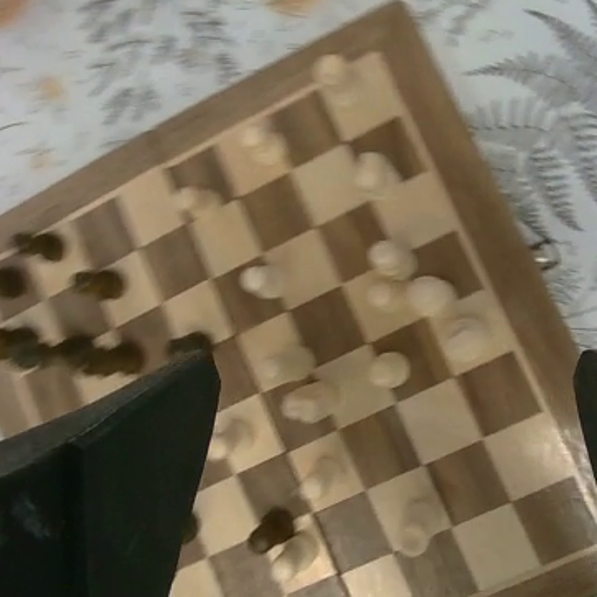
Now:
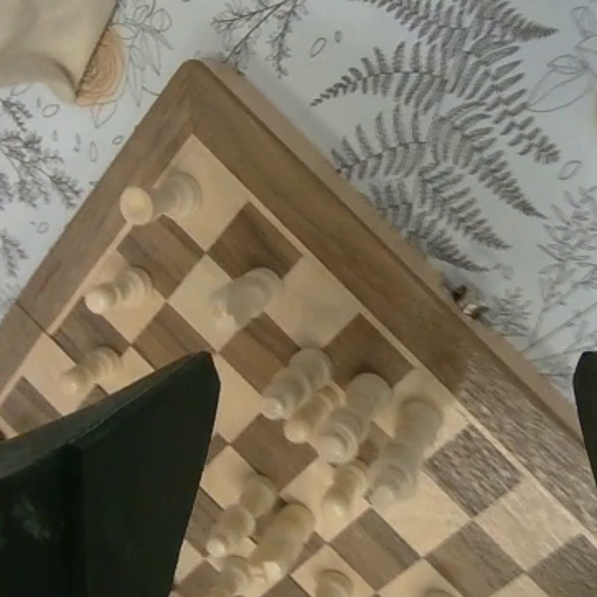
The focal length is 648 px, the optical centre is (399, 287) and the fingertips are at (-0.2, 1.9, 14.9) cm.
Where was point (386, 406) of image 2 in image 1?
[448, 314]
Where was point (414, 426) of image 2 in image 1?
[464, 339]
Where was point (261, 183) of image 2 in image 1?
[417, 105]
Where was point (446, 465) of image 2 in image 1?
[477, 382]
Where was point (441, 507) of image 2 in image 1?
[458, 419]
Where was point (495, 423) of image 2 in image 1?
[533, 357]
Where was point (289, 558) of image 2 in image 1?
[295, 435]
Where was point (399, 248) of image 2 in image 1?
[501, 195]
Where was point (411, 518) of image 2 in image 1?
[427, 424]
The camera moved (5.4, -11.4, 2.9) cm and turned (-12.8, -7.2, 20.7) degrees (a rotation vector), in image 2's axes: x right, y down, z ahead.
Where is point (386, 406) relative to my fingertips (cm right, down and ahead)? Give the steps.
Match in image 1: (448, 314)
Lens distortion: small
Without the rotation = (448, 314) rotated by (12.8, 7.2, -20.7) degrees = (511, 135)
Disparity in y = 135 - 406 = -271 px
Pixels from centre = 135 - 287 = -152 px
Depth = (focal length · move down - pixels from centre · move ahead) / disparity = (648 · (-11.4) - (-152) · 2.9) / (-271) = (-7387.2 - (-440.8)) / (-271) = -6946.4 / (-271) = 25.6 cm
Right of the camera = (x - centre x) · depth / focal length = (386 - 399) · 25.6 / 648 = -0.5 cm
Down from the camera = (y - centre y) · depth / focal length = (406 - 287) · 25.6 / 648 = 4.7 cm
From the fingertips = (right, down, depth) - fingertips = (-0.5, 4.7, 25.6) - (-0.2, 1.9, 14.9) = (-0.3, 2.8, 10.7) cm
Is that point where the fingertips would close? no
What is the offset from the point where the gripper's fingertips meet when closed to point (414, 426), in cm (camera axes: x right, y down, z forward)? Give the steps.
Match in image 1: (464, 339)
Lens distortion: small
Without the rotation = (464, 339) rotated by (12.8, 7.2, -20.7) degrees = (536, 154)
Disparity in y = 154 - 426 = -272 px
Pixels from centre = 154 - 287 = -133 px
Depth = (focal length · move down - pixels from centre · move ahead) / disparity = (648 · (-11.4) - (-133) · 2.9) / (-272) = (-7387.2 - (-385.7)) / (-272) = -7001.5 / (-272) = 25.7 cm
Right of the camera = (x - centre x) · depth / focal length = (414 - 399) · 25.7 / 648 = 0.6 cm
Down from the camera = (y - centre y) · depth / focal length = (426 - 287) · 25.7 / 648 = 5.5 cm
From the fingertips = (right, down, depth) - fingertips = (0.6, 5.5, 25.7) - (-0.2, 1.9, 14.9) = (0.8, 3.6, 10.8) cm
Is that point where the fingertips would close? no
